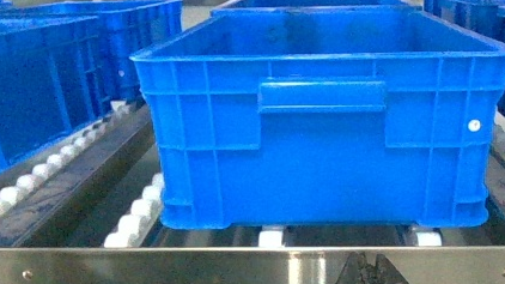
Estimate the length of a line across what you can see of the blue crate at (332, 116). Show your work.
Physical size ≈ 28.9 cm
Opposite edges: (154, 119), (494, 115)
Size in pixels = √((494 - 154)² + (119 - 115)²) = 340 px
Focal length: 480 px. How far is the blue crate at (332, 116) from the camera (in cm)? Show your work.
Depth = focal length × physical size / size in pixels = 480 × 28.9 / 340 = 40.8 cm
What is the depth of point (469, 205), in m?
0.44
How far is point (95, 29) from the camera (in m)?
0.77
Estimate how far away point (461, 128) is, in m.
0.41
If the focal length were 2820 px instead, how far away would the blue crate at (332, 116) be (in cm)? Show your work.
Depth = focal length × physical size / size in pixels = 2820 × 28.9 / 340 = 239.7 cm
